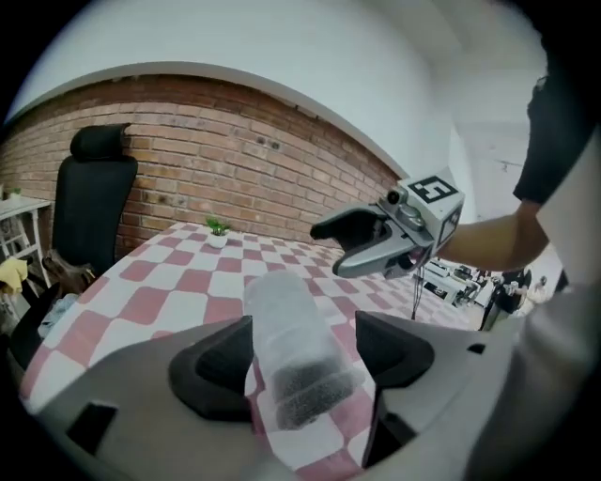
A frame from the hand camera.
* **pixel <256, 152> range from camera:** 57.4 centimeters
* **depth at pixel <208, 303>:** 20.8 centimeters
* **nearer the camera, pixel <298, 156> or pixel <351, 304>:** pixel <351, 304>
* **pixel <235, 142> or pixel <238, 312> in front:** pixel <238, 312>
